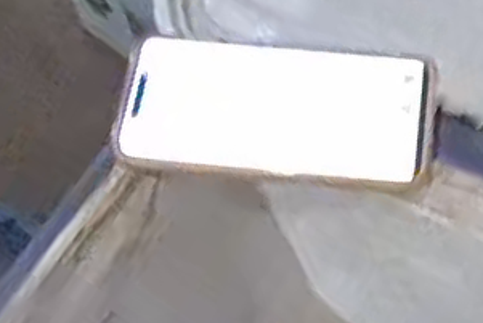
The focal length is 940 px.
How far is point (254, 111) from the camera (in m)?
0.495
